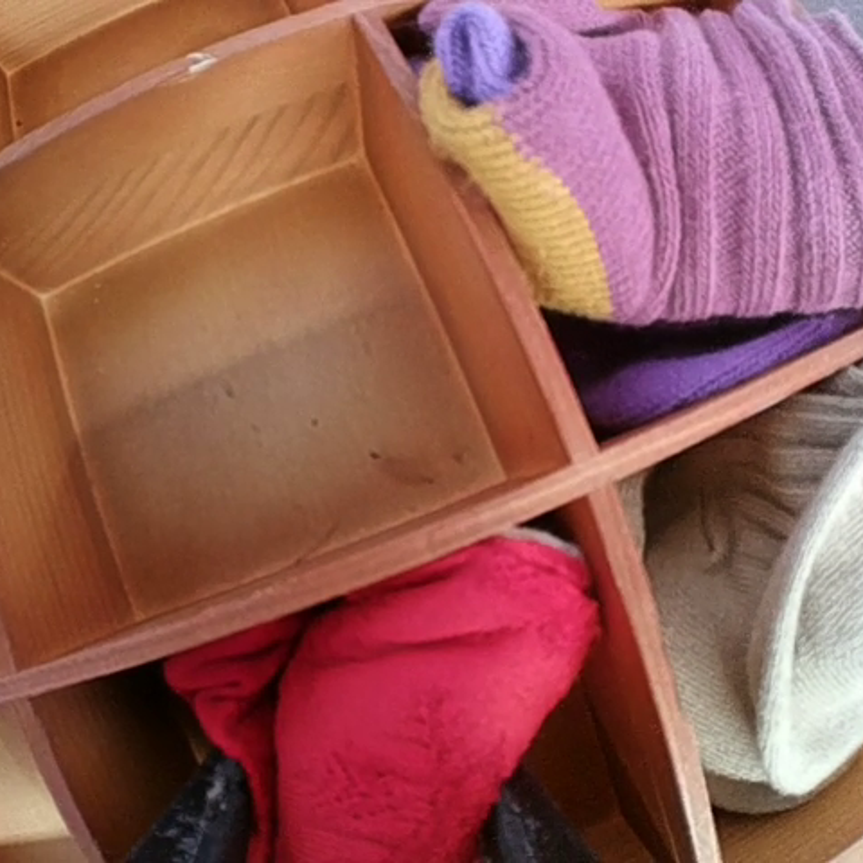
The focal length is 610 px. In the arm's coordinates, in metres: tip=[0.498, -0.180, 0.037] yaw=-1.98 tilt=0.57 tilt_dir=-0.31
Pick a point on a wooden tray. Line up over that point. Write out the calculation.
Wooden tray: pixel (304, 585)
Where the gripper would land: (361, 757)
Error right in the picture ≈ -0.005 m
Error up in the picture ≈ 0.033 m
Picture right, in the arm's axes = (cos(yaw), sin(yaw)) = (cos(-1.98), sin(-1.98)) = (-0.398, -0.917)
Picture up, in the arm's axes = (-sin(yaw), cos(yaw)) = (0.917, -0.398)
Move = error right × picture right + error up × picture up = -0.005 × (-0.398, -0.917) + 0.033 × (0.917, -0.398) = (0.032, -0.009) m
New position = tip + move = (0.498, -0.180) + (0.032, -0.009) = (0.530, -0.189) m
Distance to move = √(0.032² + (-0.009)²) = 0.033 m
Lined up already (within 0.02 m)? 0.033 ≥ 0.02, so no
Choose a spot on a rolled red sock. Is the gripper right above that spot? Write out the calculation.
Rolled red sock: pixel (412, 700)
Where the gripper would land: (361, 757)
Error right in the picture ≈ 0.009 m
Error up in the picture ≈ 0.018 m
Picture right, in the arm's axes = (cos(yaw), sin(yaw)) = (cos(-1.98), sin(-1.98)) = (-0.398, -0.917)
Picture up, in the arm's axes = (-sin(yaw), cos(yaw)) = (0.917, -0.398)
Move = error right × picture right + error up × picture up = 0.009 × (-0.398, -0.917) + 0.018 × (0.917, -0.398) = (0.013, -0.015) m
New position = tip + move = (0.498, -0.180) + (0.013, -0.015) = (0.511, -0.195) m
Distance to move = √(0.013² + (-0.015)²) = 0.01985 m
Lined up (within 0.02 m)? 0.01985 < 0.02, so yes
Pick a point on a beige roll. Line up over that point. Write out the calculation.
Beige roll: pixel (809, 594)
Where the gripper would land: (361, 757)
Error right in the picture ≈ 0.066 m
Error up in the picture ≈ 0.028 m
Picture right, in the arm's axes = (cos(yaw), sin(yaw)) = (cos(-1.98), sin(-1.98)) = (-0.398, -0.917)
Picture up, in the arm's axes = (-sin(yaw), cos(yaw)) = (0.917, -0.398)
Move = error right × picture right + error up × picture up = 0.066 × (-0.398, -0.917) + 0.028 × (0.917, -0.398) = (-0.001, -0.072) m
New position = tip + move = (0.498, -0.180) + (-0.001, -0.072) = (0.497, -0.252) m
Distance to move = √((-0.001)² + (-0.072)²) = 0.072 m
Lined up already (within 0.02 m)? 0.072 ≥ 0.02, so no
